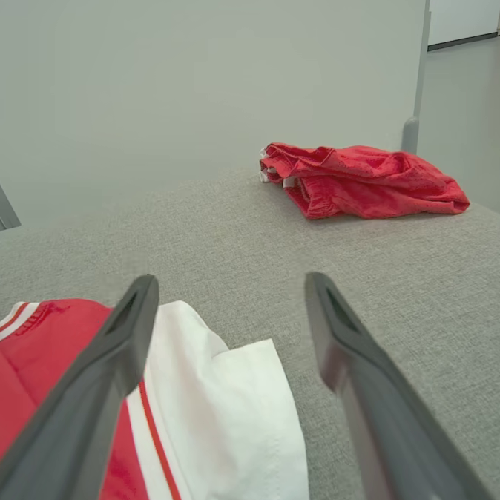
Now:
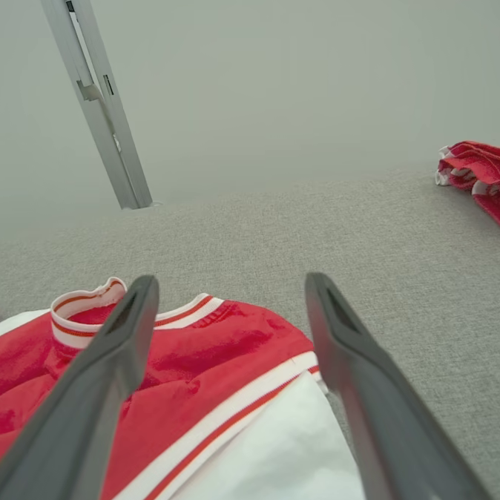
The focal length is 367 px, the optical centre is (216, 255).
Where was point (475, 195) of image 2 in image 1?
[285, 188]
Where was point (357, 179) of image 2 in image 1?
[200, 183]
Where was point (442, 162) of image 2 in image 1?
[261, 162]
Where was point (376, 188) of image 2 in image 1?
[212, 190]
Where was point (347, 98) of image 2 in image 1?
[201, 108]
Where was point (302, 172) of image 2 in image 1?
[171, 180]
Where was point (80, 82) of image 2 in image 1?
out of view
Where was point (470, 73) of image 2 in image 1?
[303, 81]
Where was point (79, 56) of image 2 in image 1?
out of view
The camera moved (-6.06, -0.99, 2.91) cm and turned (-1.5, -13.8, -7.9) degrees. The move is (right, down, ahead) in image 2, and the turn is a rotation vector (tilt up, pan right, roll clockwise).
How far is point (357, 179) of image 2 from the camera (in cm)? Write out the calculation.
In image 1: (200, 183)
Lens distortion: small
Without the rotation = (200, 183) rotated by (1.5, 13.8, 7.9) degrees = (300, 176)
Parallax in x = 300 - 357 = -57 px
Pixels from centre = 300 - 216 = 84 px
Depth = (focal length · move right - pixels from centre · move ahead) / parallax = (367 · (-6.06) - 84 · 2.91) / (-57) = (-2224.02 - 244.44) / (-57) = -2468.46 / (-57) = 43.3 cm
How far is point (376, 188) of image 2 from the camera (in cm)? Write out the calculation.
In image 1: (212, 190)
Lens distortion: small
Without the rotation = (212, 190) rotated by (1.5, 13.8, 7.9) degrees = (312, 184)
Parallax in x = 312 - 376 = -64 px
Pixels from centre = 312 - 216 = 96 px
Depth = (focal length · move right - pixels from centre · move ahead) / parallax = (367 · (-6.06) - 96 · 2.91) / (-64) = (-2224.02 - 279.36) / (-64) = -2503.38 / (-64) = 39.1 cm
